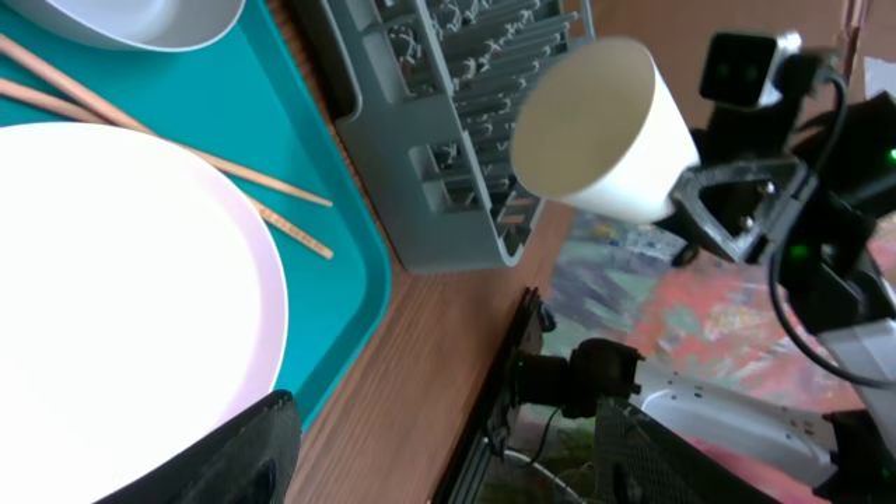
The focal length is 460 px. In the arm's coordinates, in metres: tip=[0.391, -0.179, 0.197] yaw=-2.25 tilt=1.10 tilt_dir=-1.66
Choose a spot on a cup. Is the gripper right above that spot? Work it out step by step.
Cup: pixel (602, 144)
Going straight down, the gripper lands at: (58, 340)
Gap right in the image ≈ 0.123 m
Gap up in the image ≈ 0.089 m
Image right, in the arm's axes = (cos(yaw), sin(yaw)) = (cos(-2.25), sin(-2.25)) = (-0.628, -0.778)
Image up, in the arm's axes = (-sin(yaw), cos(yaw)) = (0.778, -0.628)
Move = gap right × image right + gap up × image up = 0.123 × (-0.628, -0.778) + 0.089 × (0.778, -0.628) = (-0.008, -0.152) m
Goal = tip + move = (0.391, -0.179) + (-0.008, -0.152) = (0.383, -0.331) m
Length of the move = √((-0.008)² + (-0.152)²) = 0.152 m
Lined up (within 0.02 m)? 0.152 ≥ 0.02, so no
